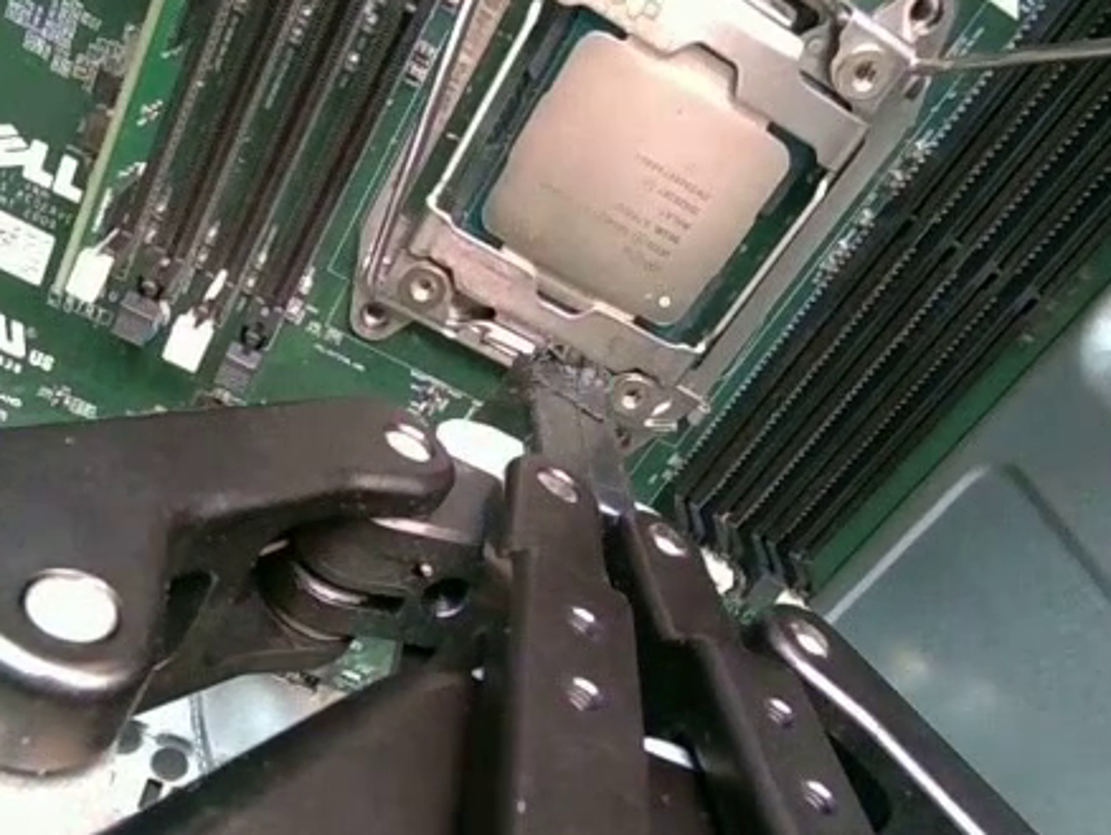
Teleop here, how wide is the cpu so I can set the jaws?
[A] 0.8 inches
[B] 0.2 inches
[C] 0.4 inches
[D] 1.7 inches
D
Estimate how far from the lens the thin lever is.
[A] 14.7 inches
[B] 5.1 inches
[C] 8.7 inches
B
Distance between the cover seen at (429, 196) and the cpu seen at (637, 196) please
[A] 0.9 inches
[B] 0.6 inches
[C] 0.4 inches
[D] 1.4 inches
D
